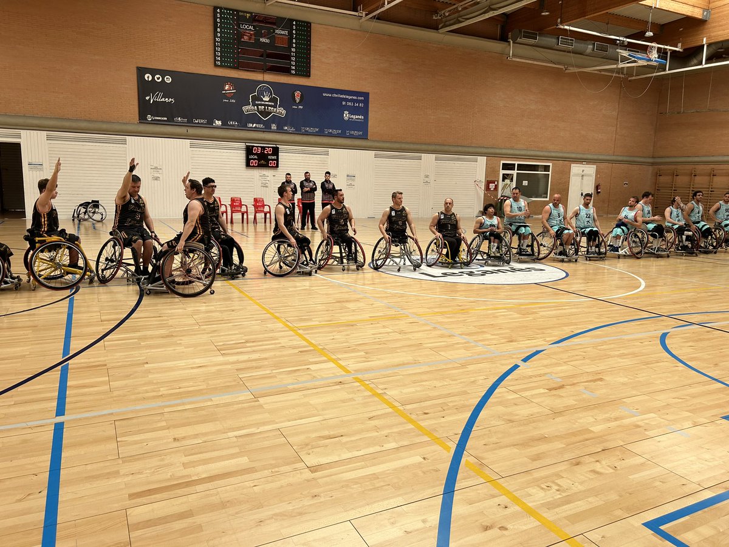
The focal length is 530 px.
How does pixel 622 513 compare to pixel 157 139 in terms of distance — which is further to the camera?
pixel 157 139

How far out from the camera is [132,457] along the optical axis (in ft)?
8.84

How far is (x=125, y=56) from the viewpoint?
569 inches

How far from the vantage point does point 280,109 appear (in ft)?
54.2

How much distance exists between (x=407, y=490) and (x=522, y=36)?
19683 millimetres

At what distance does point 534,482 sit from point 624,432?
36.0 inches

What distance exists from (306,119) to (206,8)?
416 cm

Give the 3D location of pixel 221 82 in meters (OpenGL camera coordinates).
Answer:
(-4.21, 5.60, -15.62)

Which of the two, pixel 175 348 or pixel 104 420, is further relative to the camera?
pixel 175 348

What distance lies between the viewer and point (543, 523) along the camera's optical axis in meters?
2.26

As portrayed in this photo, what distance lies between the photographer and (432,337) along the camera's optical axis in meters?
4.96

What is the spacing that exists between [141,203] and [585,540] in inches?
244

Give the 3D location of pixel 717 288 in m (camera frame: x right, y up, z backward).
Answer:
(5.24, -0.23, -7.89)

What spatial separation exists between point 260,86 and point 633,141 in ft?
53.7

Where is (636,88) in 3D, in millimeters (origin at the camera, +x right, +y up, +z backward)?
(11692, 7938, -22812)

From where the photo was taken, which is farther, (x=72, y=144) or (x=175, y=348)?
(x=72, y=144)

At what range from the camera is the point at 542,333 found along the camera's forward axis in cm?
520

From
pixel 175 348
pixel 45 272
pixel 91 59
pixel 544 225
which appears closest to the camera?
pixel 175 348

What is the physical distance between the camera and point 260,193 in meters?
16.9

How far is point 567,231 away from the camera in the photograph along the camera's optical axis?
1029 centimetres

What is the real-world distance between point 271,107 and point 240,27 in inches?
93.1

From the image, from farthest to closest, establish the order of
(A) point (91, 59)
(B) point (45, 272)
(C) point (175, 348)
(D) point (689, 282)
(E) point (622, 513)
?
1. (A) point (91, 59)
2. (D) point (689, 282)
3. (B) point (45, 272)
4. (C) point (175, 348)
5. (E) point (622, 513)

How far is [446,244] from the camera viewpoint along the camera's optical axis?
902cm
